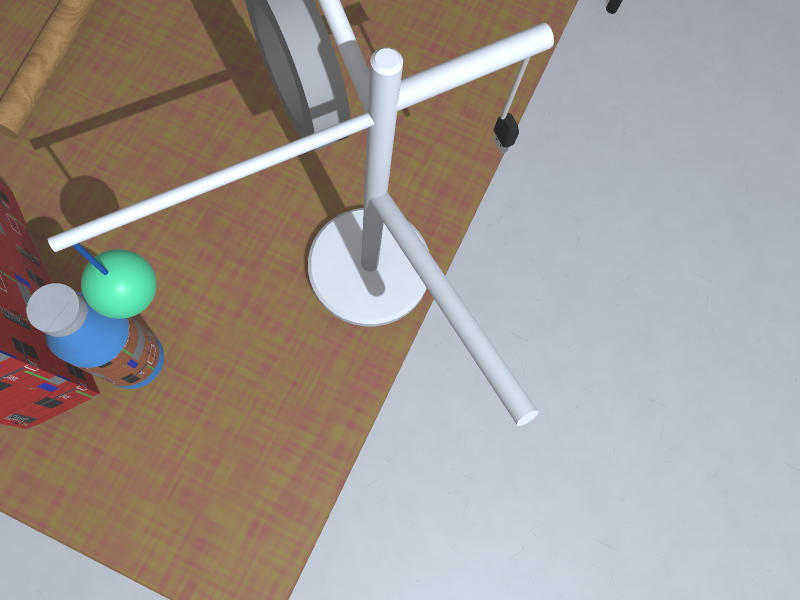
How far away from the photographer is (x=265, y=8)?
1.267ft

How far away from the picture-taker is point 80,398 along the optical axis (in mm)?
521

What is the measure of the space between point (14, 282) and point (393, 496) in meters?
0.961

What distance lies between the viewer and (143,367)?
1.666 ft

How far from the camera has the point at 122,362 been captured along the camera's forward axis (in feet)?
1.543

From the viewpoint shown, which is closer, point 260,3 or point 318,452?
point 260,3

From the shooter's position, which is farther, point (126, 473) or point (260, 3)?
point (126, 473)

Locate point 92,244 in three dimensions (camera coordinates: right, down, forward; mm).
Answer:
(-261, -47, 571)

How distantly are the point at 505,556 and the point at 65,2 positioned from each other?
44.83 inches

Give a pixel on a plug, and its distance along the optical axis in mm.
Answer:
(505, 132), 426 mm

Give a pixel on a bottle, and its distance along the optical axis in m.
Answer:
(95, 338), 0.427 m

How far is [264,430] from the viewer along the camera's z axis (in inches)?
21.17

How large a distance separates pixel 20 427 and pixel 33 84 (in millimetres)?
296

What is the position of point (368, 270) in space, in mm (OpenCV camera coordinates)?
(-26, -25, 565)

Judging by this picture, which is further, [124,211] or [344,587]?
[344,587]

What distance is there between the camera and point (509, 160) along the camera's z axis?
1530 mm

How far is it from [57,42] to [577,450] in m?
1.138

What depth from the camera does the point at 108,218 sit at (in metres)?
0.315

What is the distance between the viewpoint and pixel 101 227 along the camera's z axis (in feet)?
1.032
